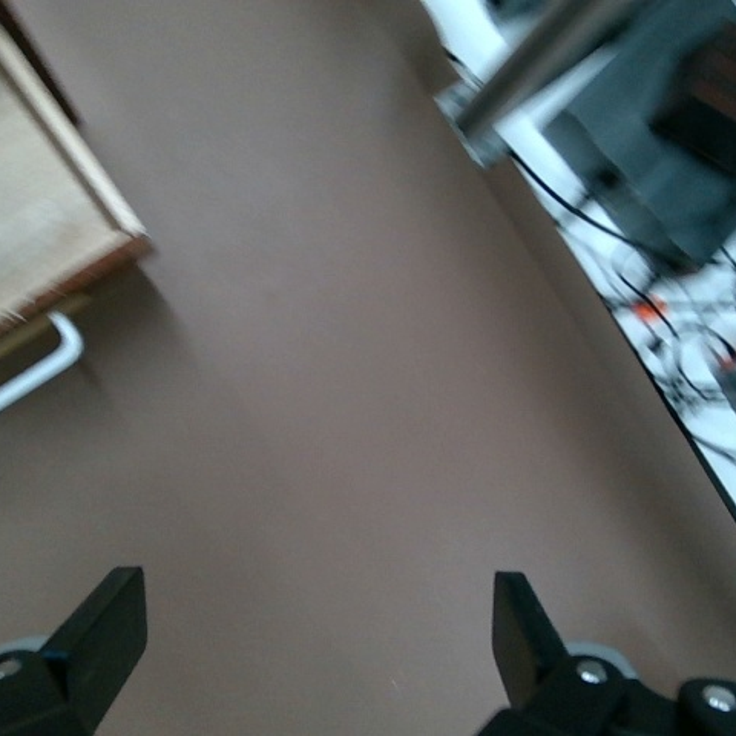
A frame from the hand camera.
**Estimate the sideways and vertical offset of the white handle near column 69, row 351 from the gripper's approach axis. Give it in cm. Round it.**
left by 21 centimeters, up by 4 centimeters

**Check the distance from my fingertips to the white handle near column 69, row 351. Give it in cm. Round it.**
37 centimeters

